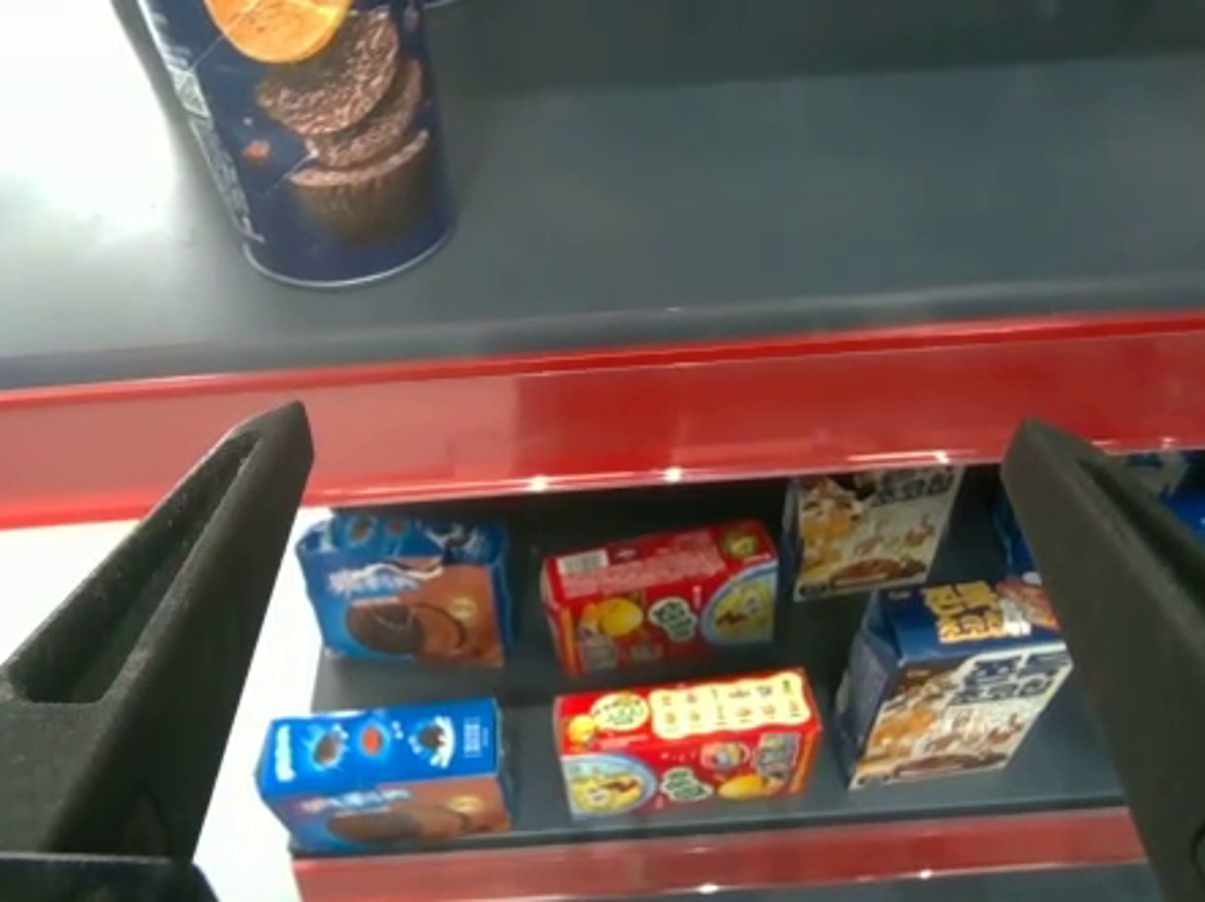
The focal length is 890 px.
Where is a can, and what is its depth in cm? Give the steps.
Location: (298, 64)
Opposite edges: (199, 145), (436, 109)
Size in the image = √((436 - 199)² + (145 - 109)²) = 240 px
Actual size ≈ 6.1 cm
Depth = focal length · actual size / size in the image = 890 · 6.1 / 240 = 22.6 cm
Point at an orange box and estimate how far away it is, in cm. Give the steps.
Location: (710, 739)
Opposite edges: (562, 758), (819, 728)
Size in the image = √((819 - 562)² + (758 - 728)²) = 259 px
Actual size ≈ 14.6 cm
Depth = focal length · actual size / size in the image = 890 · 14.6 / 259 = 50.2 cm
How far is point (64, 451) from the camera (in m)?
0.235
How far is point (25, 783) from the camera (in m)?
0.071
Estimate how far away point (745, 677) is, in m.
0.514
